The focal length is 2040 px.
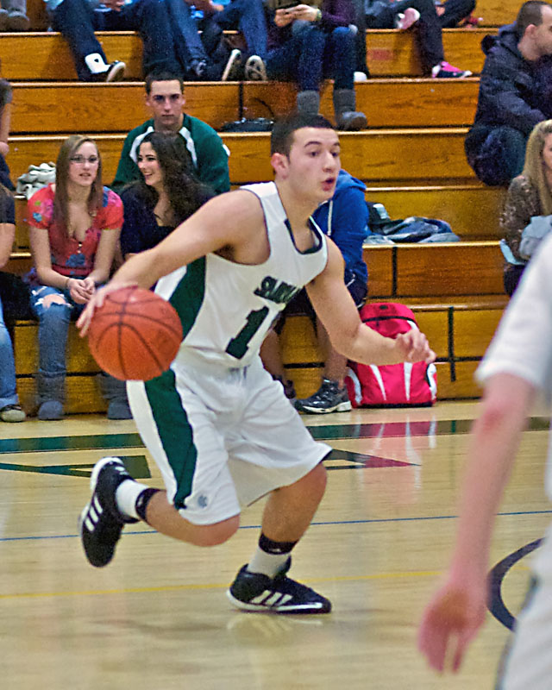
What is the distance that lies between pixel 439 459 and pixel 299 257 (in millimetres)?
3958

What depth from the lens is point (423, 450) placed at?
9.80m

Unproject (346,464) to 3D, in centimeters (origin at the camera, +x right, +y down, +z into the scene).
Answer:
(32, 54, 928)

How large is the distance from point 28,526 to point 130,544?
1.82ft

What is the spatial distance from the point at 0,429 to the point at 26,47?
16.7ft

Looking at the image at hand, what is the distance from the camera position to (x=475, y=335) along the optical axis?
1295 cm

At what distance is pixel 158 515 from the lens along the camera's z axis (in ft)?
18.1

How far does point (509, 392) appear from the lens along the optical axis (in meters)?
2.12

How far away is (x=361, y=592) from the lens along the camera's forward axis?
5.85 m

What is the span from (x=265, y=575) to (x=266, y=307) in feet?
2.42

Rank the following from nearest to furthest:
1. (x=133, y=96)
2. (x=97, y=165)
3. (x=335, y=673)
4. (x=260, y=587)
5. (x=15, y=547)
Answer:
1. (x=335, y=673)
2. (x=260, y=587)
3. (x=15, y=547)
4. (x=97, y=165)
5. (x=133, y=96)

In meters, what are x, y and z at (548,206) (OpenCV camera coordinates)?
(1.58, -0.80, 11.82)

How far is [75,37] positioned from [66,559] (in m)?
9.08

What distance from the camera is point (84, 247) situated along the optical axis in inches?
473

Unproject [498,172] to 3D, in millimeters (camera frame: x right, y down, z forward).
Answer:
(1527, -1189, 14051)

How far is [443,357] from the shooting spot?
42.3 feet

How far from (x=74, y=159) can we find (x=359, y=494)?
14.2 feet

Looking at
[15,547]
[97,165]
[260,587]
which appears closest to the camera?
[260,587]

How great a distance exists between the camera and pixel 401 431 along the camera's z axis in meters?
10.8

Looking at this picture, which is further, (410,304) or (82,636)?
(410,304)

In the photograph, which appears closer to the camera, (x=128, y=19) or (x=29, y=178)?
(x=29, y=178)

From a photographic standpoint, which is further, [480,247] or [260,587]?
[480,247]

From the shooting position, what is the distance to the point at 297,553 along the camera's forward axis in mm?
6645
